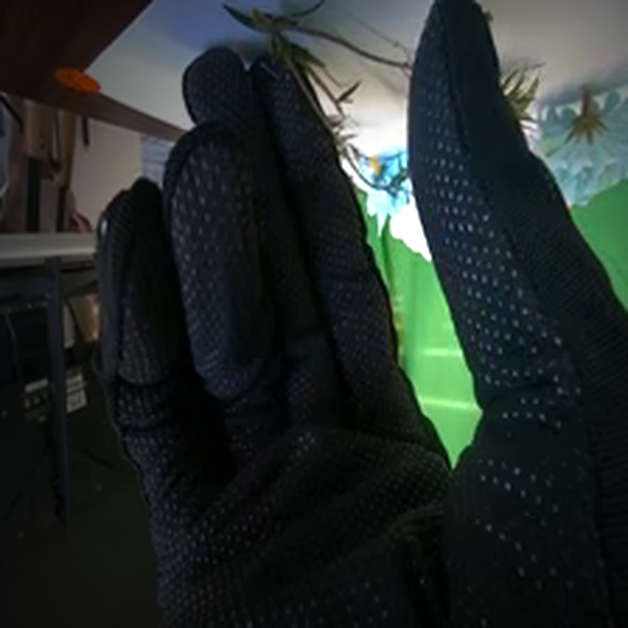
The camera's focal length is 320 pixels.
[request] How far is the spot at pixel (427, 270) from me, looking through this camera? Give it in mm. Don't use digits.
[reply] Eight hundred sixty-one millimetres.
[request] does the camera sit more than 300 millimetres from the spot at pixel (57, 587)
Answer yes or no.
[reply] Yes.
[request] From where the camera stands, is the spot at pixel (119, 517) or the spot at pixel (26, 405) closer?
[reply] The spot at pixel (26, 405).
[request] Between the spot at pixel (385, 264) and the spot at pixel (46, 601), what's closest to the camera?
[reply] The spot at pixel (46, 601).
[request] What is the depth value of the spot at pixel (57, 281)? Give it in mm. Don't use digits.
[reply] Four hundred forty-seven millimetres.
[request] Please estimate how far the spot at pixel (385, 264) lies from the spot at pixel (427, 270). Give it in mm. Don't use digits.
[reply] One hundred seventeen millimetres.
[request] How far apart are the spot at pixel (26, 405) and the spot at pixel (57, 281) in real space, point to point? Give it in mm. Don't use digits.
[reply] One hundred twenty-two millimetres.
